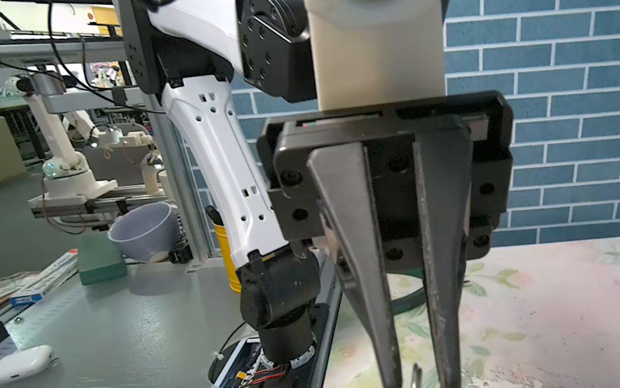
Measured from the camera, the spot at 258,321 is 44 cm away.
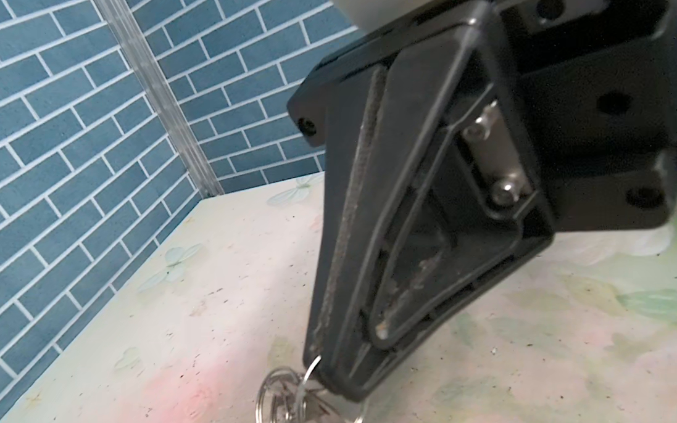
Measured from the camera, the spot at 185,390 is 38 cm away.
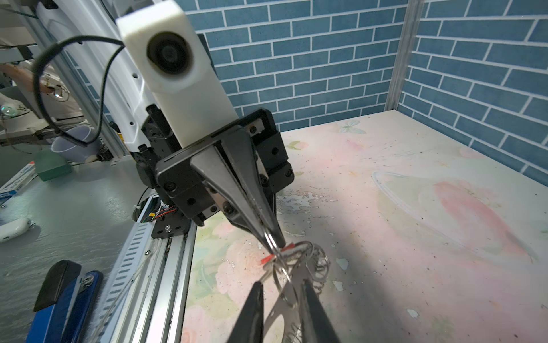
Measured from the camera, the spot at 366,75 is 71 cm away.
